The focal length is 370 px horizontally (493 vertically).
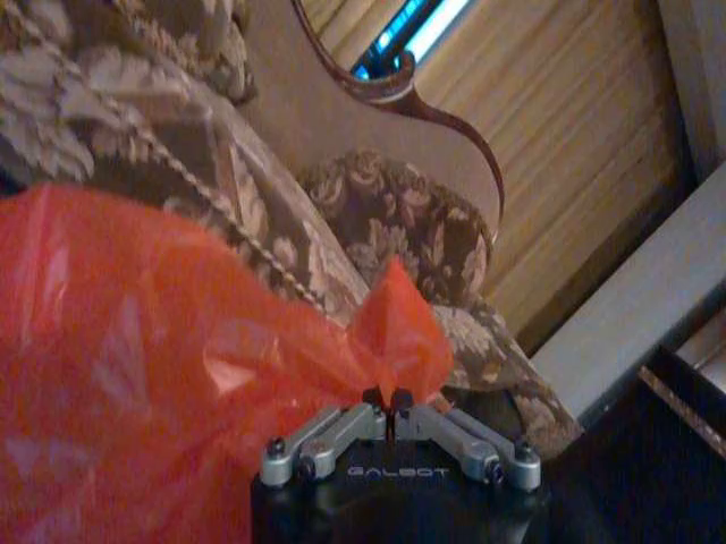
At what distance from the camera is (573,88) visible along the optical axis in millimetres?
2301

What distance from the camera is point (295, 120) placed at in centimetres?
133.2

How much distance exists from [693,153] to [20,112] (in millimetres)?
3382

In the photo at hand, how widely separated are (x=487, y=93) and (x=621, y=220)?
135.7 cm

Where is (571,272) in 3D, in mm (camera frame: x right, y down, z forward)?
(1524, -11, 2778)

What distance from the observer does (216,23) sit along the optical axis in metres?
0.694

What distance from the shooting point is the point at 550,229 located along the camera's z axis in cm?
262.3

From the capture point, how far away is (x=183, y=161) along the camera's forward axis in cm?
55.6

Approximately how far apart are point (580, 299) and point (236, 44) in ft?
9.184

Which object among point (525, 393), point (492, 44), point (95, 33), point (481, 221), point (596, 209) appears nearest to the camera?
point (95, 33)

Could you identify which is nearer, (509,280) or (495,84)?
(495,84)

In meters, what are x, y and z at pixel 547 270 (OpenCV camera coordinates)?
(1.325, -0.024, 2.740)

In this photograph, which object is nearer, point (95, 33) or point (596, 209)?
point (95, 33)

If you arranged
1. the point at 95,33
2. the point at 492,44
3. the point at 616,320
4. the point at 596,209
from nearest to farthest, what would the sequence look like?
the point at 95,33
the point at 492,44
the point at 616,320
the point at 596,209

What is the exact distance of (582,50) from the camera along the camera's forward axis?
2.235 meters

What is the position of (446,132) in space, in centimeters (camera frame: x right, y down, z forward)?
(34.9, -48.3, 166.7)

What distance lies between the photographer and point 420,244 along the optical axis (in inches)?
55.72

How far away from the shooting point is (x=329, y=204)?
4.056 ft

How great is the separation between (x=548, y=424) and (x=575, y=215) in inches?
75.68

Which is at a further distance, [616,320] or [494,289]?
[494,289]

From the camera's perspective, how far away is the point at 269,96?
50.19 inches

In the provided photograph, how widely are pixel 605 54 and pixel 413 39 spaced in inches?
47.70

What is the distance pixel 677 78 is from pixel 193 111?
2.947 m
